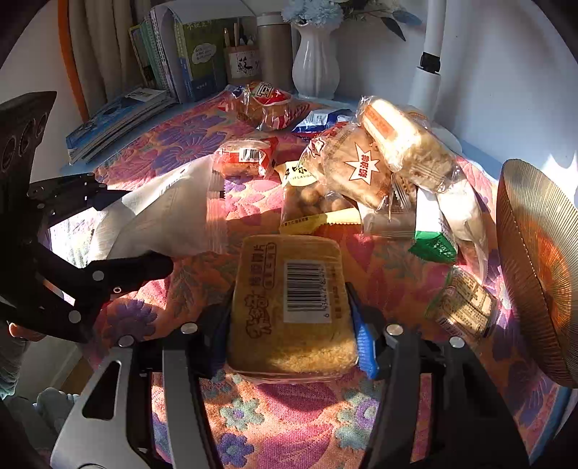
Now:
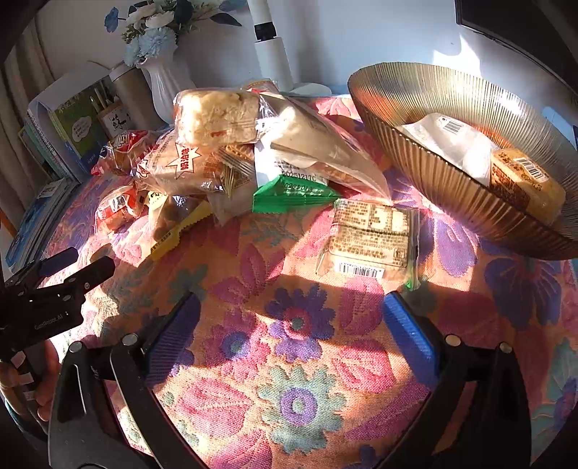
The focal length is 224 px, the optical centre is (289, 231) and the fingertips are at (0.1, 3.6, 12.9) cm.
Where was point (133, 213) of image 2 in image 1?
[263, 173]
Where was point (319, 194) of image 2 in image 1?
[448, 256]
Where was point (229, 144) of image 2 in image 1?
[408, 179]
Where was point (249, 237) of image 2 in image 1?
[380, 260]
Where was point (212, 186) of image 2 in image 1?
[380, 207]
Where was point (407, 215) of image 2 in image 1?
[492, 302]
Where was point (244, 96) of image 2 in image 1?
[448, 154]
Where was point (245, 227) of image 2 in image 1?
[378, 250]
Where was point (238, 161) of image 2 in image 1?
[402, 192]
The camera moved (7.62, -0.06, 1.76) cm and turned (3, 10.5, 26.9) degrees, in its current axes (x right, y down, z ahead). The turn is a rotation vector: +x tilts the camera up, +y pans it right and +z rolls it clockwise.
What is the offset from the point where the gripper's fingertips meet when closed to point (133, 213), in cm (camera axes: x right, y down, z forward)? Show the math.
Same point in image 1: (263, 173)
Lens distortion: too large to triangulate
Depth by eye ~ 19.0 cm
Right of the camera ~ -16.1 cm
Down from the camera ~ -1.8 cm
From the fingertips = (right, down, depth) - fingertips = (-16.1, -1.8, 19.0) - (0.1, 3.6, 12.9) = (-16.2, -5.4, 6.1) cm
If I closed now, would that point be between the fingertips? no
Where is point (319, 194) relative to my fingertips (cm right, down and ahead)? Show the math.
Same point in image 1: (448, 256)
Lens distortion: too large to triangulate
Depth by eye ~ 14.9 cm
Right of the camera = (x - centre x) * depth / focal length = (319 - 289) * 14.9 / 224 = 2.0 cm
Down from the camera = (y - centre y) * depth / focal length = (194 - 231) * 14.9 / 224 = -2.5 cm
From the fingertips = (right, down, depth) - fingertips = (2.0, -2.5, 14.9) - (0.1, 3.6, 12.9) = (1.9, -6.1, 2.0) cm
If I closed now, would that point be between the fingertips? no
